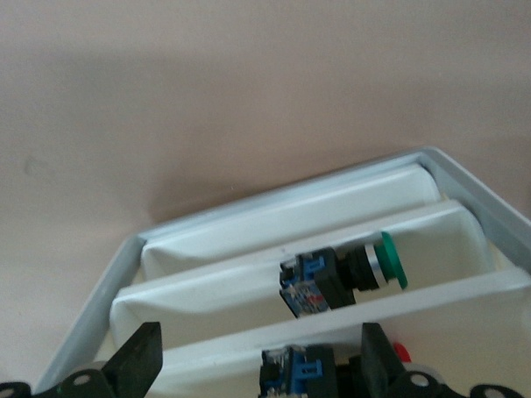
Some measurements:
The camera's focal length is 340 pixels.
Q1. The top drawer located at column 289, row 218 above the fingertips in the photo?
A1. yes

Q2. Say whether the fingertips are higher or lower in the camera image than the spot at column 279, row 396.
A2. higher

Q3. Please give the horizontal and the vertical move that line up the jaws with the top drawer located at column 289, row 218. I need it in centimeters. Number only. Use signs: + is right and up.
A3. 1.6, 4.7

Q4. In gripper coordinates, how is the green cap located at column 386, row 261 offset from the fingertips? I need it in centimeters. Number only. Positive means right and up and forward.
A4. 7.3, 3.0, 4.4

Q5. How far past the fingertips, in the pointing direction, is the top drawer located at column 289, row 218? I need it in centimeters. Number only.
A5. 13.3

